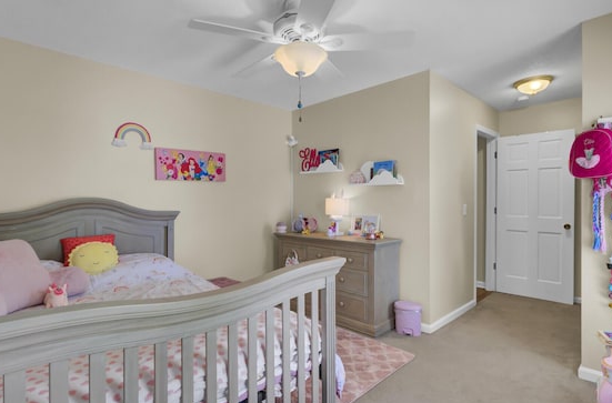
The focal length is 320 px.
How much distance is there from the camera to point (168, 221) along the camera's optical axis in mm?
3058

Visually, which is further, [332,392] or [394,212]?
[394,212]

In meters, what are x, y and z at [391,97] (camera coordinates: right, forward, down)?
(0.84, 3.32, -1.04)

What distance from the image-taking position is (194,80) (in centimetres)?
320

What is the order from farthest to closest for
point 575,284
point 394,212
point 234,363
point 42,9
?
point 575,284 > point 394,212 > point 42,9 > point 234,363

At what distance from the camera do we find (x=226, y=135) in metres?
3.63

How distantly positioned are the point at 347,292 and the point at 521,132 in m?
3.17

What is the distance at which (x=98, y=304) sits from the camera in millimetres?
828

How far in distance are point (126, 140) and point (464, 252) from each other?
12.0 ft

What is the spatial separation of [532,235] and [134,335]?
457 centimetres

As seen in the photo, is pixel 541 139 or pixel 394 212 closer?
pixel 394 212

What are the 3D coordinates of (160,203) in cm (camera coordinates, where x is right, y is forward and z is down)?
(-143, 311, 2)

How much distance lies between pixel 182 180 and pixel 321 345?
231 centimetres

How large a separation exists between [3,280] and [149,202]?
1.49 metres

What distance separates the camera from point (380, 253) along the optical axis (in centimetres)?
300

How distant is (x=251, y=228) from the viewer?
388 cm

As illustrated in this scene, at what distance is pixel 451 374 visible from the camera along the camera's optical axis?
234 cm

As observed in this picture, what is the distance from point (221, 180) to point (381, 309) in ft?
6.96

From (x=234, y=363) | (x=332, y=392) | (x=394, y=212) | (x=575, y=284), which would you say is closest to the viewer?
(x=234, y=363)

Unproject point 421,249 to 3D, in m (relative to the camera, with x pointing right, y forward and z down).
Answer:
(1.08, 3.11, 0.45)

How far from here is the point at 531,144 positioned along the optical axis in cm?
414

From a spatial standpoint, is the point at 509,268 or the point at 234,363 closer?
the point at 234,363

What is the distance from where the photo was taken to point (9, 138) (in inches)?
89.6
